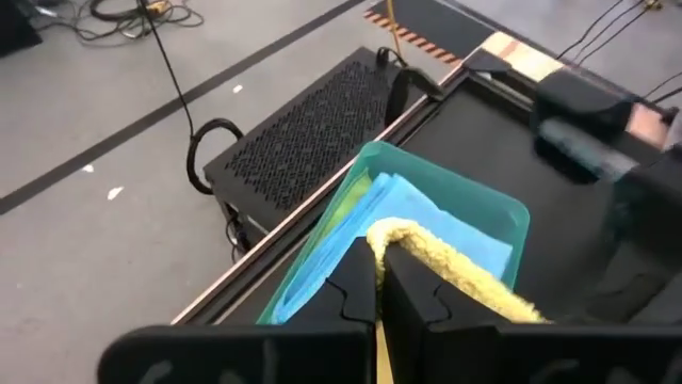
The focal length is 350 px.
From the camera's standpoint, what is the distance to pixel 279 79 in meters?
1.722

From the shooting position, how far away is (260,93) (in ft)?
5.456

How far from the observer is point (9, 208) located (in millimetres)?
1256

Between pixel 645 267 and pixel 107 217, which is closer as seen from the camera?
pixel 645 267

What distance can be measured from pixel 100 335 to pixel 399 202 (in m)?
1.172

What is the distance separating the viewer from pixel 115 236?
1.233 metres

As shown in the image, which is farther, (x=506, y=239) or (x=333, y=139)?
(x=333, y=139)

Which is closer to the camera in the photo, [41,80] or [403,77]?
[403,77]

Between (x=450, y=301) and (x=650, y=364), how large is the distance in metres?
0.032

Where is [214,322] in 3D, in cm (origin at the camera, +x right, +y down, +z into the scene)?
(-12.3, 12.2, 32.8)

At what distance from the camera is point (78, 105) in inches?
60.53

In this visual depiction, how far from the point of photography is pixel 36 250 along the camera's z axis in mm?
1185

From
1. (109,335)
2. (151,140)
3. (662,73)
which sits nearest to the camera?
(109,335)

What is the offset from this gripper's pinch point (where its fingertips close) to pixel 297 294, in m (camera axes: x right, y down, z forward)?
(-0.048, 0.063, 0.174)

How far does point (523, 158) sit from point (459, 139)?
0.298 ft

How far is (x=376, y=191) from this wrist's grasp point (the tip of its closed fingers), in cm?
23.7

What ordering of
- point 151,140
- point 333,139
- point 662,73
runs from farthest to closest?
point 662,73 → point 151,140 → point 333,139

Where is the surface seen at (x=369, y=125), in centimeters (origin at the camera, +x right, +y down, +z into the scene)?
(6.3, -17.3, 85.5)

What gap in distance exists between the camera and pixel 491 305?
11.3 centimetres

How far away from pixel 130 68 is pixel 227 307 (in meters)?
1.806

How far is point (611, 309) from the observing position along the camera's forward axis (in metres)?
0.125

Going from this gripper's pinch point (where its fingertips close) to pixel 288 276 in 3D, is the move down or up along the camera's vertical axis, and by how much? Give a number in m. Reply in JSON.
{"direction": "down", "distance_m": 0.054}

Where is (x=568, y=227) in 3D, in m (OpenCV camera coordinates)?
(0.278, 0.040, 0.424)

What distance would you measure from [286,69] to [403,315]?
1.844 m

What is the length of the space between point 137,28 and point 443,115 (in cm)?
200.9

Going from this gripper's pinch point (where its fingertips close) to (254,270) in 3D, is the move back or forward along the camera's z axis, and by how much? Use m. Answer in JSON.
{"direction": "forward", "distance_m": 0.240}

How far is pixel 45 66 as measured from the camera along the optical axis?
64.59 inches
